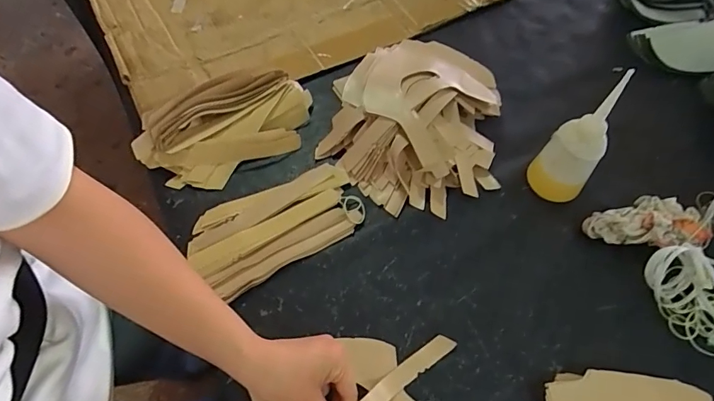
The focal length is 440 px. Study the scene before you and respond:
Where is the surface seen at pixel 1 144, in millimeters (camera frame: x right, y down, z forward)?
(-216, -34, 280)

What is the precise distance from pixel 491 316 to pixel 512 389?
73 millimetres

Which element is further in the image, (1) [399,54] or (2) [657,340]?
(1) [399,54]

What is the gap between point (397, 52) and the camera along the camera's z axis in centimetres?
60.5

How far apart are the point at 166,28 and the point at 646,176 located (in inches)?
28.52

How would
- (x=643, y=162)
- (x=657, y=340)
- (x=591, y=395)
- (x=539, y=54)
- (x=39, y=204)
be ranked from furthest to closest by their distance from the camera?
1. (x=539, y=54)
2. (x=643, y=162)
3. (x=657, y=340)
4. (x=591, y=395)
5. (x=39, y=204)

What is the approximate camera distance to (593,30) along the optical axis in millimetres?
692

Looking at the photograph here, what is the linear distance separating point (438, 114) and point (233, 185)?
10.61 inches

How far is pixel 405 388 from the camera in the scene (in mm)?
433

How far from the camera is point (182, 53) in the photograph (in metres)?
0.64

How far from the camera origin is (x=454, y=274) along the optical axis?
49.2 cm

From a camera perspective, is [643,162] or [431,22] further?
[431,22]

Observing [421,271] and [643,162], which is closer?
[421,271]

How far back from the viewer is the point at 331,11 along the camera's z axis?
2.262 ft

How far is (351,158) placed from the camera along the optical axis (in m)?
0.55

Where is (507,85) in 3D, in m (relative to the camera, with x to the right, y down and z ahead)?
(0.225, -0.171, 0.635)

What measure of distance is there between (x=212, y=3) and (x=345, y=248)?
46.7cm

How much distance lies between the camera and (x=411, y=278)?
1.611ft

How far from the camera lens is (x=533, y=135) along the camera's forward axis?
0.59 metres

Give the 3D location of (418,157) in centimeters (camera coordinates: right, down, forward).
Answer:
(7.4, -5.2, 51.9)

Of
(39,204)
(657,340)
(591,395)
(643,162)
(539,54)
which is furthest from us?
(539,54)

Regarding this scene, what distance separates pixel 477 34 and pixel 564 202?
0.30m

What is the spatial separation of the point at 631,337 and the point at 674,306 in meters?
0.07
